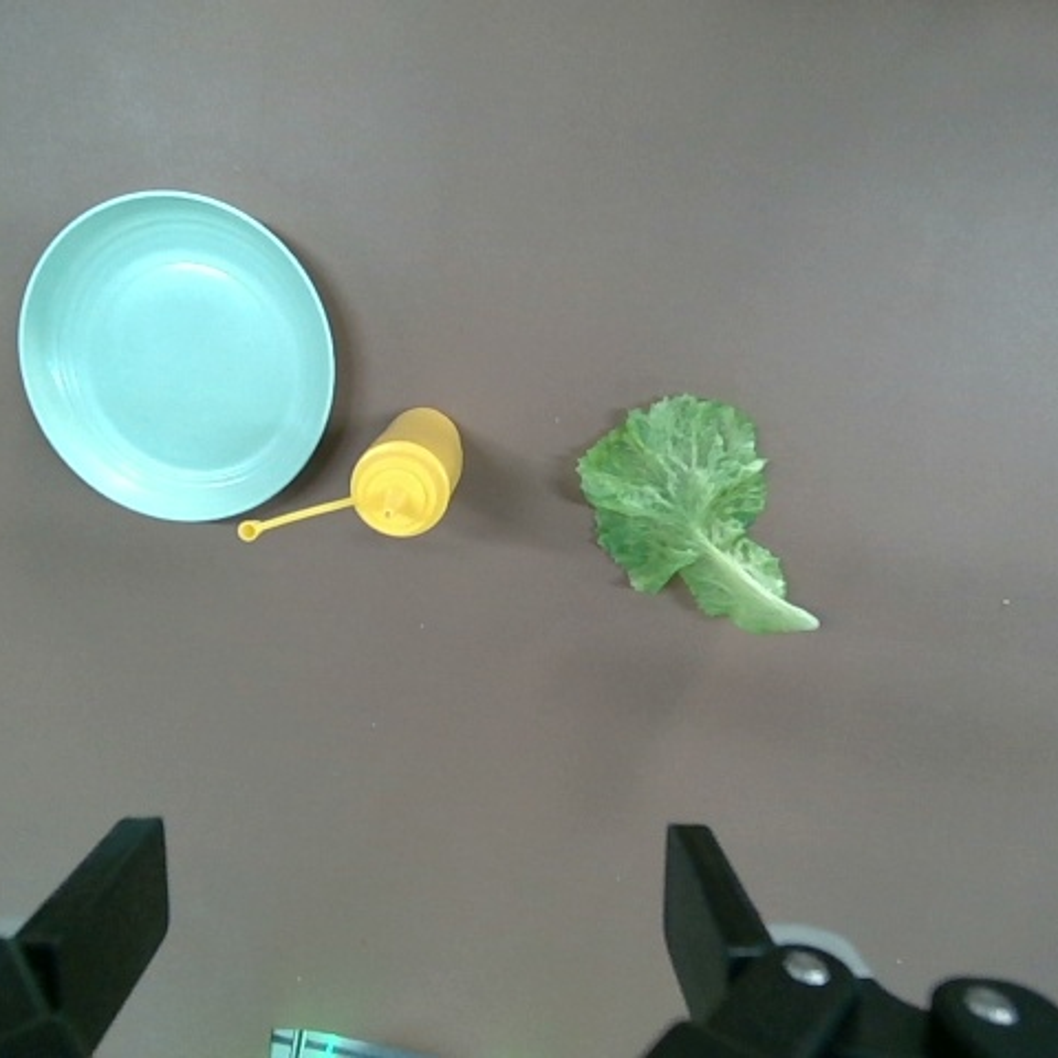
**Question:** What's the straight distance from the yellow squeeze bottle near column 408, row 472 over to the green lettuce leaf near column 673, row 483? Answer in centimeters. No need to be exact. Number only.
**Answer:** 19

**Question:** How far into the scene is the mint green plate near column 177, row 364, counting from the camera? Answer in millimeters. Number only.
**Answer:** 539

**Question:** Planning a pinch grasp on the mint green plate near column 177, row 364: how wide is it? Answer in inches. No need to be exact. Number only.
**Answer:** 8

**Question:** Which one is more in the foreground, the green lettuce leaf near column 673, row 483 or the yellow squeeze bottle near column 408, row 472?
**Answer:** yellow squeeze bottle

